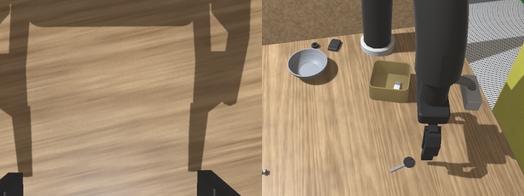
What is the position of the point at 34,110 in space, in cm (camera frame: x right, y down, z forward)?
(-5.4, 0.7, 14.8)

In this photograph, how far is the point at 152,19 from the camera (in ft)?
0.490

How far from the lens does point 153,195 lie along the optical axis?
0.159m

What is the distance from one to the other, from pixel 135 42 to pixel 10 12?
2.78 inches

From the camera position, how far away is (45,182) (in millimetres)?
152

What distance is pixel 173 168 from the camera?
15.8cm

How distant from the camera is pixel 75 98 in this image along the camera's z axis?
14.9 centimetres

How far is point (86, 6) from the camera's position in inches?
5.72

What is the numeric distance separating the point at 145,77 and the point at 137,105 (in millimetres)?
17

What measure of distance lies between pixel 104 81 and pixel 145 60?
26 millimetres

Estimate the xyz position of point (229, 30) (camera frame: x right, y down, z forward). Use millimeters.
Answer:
(56, -38, 154)

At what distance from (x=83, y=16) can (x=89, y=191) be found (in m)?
0.100

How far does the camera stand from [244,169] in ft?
0.532

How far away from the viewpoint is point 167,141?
157mm

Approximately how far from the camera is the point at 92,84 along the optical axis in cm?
15.0

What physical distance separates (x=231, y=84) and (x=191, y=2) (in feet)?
0.172

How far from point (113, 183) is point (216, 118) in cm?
7.1

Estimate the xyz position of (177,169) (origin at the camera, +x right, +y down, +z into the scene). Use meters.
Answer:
(0.027, 0.042, 0.159)
